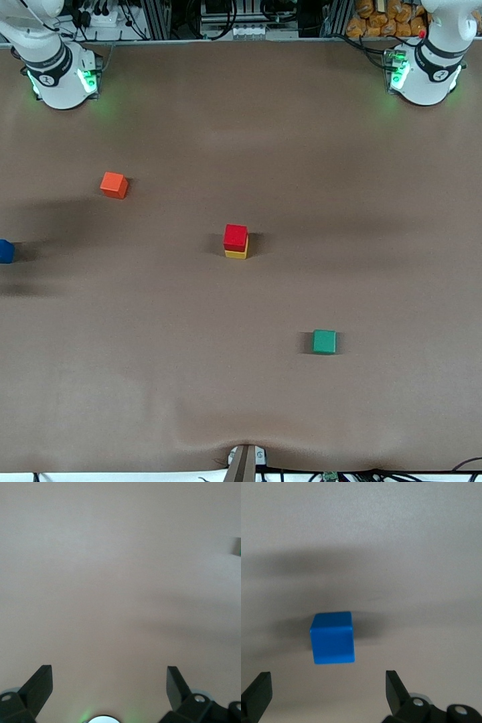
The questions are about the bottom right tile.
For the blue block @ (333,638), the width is 2 inches.
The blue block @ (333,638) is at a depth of 9 inches.
